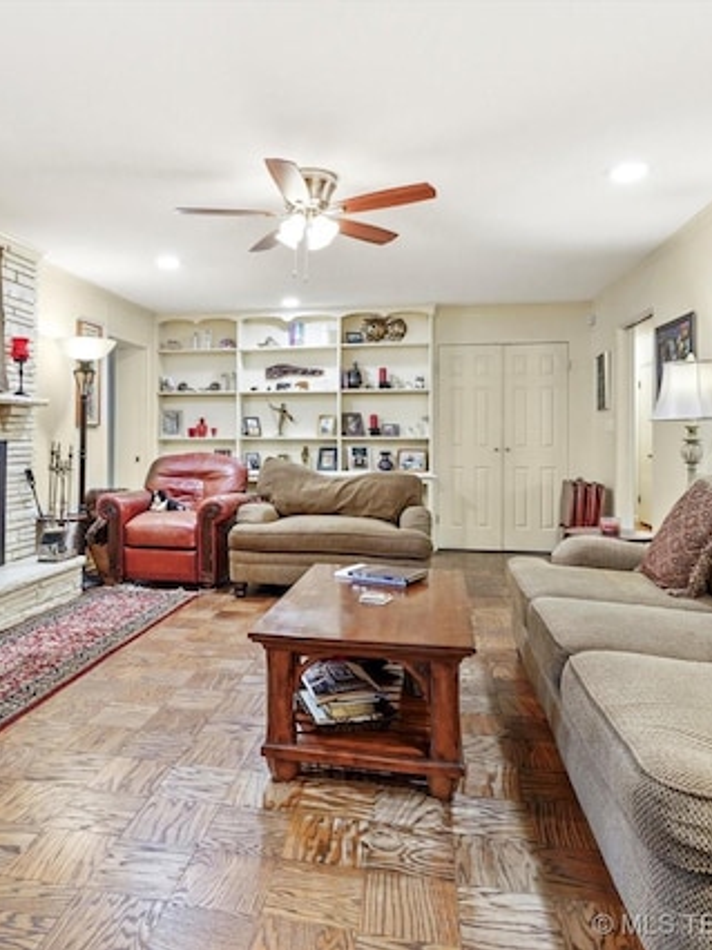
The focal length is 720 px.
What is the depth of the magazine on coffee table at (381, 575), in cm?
300.8
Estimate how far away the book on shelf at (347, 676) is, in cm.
246.5
